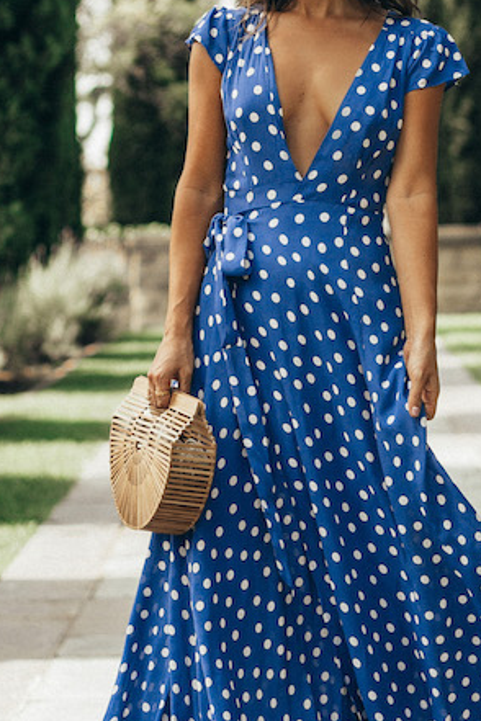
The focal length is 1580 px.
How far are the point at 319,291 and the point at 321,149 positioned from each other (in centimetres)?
28

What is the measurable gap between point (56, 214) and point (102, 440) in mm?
4753

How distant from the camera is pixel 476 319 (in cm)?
1841

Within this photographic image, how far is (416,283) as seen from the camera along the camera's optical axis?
3051 mm

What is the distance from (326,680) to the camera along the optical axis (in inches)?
118

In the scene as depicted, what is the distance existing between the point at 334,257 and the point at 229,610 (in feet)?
2.26

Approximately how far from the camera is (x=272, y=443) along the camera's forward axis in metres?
3.02

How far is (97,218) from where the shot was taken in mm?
30710

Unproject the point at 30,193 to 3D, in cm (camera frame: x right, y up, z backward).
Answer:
(-174, 139, -1309)

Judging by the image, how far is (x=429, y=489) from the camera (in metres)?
2.97

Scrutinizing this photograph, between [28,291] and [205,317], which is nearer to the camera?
[205,317]

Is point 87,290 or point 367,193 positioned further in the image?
point 87,290

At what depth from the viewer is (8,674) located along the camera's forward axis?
179 inches

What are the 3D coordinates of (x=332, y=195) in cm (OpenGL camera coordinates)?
(18, 32, -305)

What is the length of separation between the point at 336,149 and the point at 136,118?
77.4ft

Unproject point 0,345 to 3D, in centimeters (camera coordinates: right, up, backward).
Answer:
(-180, 12, -1197)

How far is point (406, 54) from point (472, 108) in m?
17.3

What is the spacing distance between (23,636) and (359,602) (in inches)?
86.9

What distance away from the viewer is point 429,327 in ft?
9.92

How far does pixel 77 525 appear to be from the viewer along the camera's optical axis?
6685 millimetres

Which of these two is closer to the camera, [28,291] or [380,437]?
[380,437]
